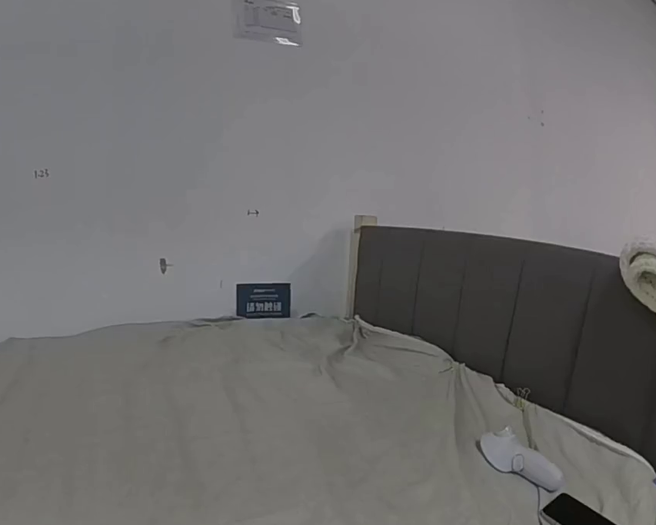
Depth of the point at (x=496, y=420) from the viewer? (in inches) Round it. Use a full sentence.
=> The point at (x=496, y=420) lies at roughly 26 inches from the camera.
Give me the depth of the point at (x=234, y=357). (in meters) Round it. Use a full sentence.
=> In this image, the depth of the point at (x=234, y=357) is roughly 0.88 meters.
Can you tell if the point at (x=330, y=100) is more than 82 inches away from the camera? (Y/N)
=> N
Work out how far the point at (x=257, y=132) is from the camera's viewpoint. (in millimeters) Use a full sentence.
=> The point at (x=257, y=132) has a depth from the camera of 1308 millimeters.
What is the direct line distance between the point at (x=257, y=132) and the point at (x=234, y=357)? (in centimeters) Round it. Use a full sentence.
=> The distance separating the point at (x=257, y=132) and the point at (x=234, y=357) is roughly 73 centimeters.
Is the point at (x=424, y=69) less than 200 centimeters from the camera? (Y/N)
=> Y
